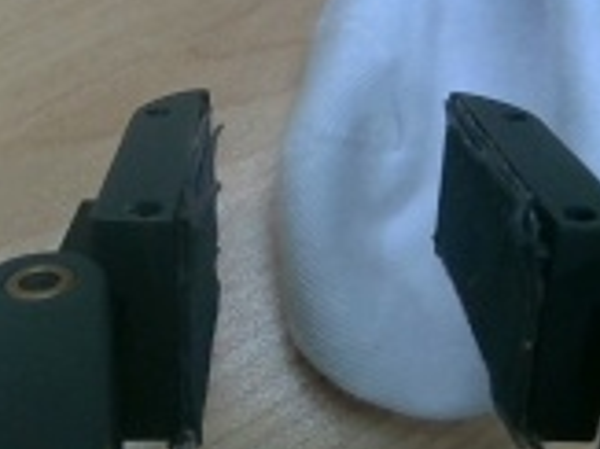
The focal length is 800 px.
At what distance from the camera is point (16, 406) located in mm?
61

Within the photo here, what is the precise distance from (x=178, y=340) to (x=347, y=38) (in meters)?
0.053

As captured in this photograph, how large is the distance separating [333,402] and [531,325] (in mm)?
40

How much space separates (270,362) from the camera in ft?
0.379

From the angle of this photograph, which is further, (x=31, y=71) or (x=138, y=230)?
(x=31, y=71)

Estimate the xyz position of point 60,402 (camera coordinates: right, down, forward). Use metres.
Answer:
(-0.018, 0.014, 0.061)

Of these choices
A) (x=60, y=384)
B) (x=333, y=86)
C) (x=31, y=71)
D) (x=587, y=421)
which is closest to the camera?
(x=60, y=384)

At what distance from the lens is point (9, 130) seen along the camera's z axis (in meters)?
0.126

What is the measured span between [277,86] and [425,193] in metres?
0.036

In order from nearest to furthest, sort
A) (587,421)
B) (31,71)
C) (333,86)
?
(587,421)
(333,86)
(31,71)

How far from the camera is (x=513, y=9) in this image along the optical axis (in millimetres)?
127

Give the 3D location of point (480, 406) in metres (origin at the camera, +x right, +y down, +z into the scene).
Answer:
(0.024, 0.024, 0.108)

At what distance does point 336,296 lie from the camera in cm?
10.0

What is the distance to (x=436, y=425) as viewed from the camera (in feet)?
0.367

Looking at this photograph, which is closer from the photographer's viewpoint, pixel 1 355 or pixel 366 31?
pixel 1 355

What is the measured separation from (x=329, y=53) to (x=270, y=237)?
0.028m

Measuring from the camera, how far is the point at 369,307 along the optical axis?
0.101 meters

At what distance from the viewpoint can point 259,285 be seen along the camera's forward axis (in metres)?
0.116

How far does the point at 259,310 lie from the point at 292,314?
0.033 ft

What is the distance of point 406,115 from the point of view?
4.45 inches

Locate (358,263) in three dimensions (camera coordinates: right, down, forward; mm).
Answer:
(7, 5, 103)

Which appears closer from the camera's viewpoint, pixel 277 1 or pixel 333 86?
pixel 333 86

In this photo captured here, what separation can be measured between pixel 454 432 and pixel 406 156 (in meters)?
0.039
